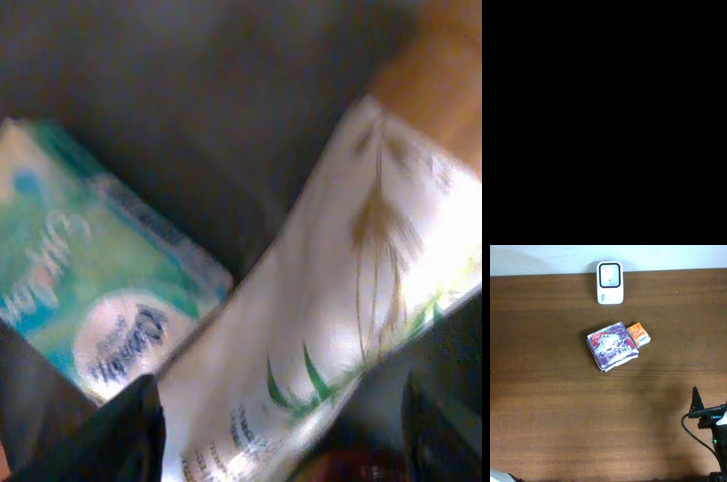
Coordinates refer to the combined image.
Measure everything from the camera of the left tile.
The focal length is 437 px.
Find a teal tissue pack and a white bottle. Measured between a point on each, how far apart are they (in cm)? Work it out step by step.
Teal tissue pack: at (75, 287), depth ~ 11.5 cm
White bottle: at (350, 308), depth ~ 8.2 cm
Gap across the image ~ 6.8 cm
Depth gap = 11.5 - 8.2 = 3.3 cm
Distance = sqrt(gap across the image**2 + depth gap**2) = sqrt(6.8**2 + 3.3**2) = 7.6 cm
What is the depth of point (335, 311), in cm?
8.3
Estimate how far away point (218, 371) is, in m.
0.109
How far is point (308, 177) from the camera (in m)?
0.128
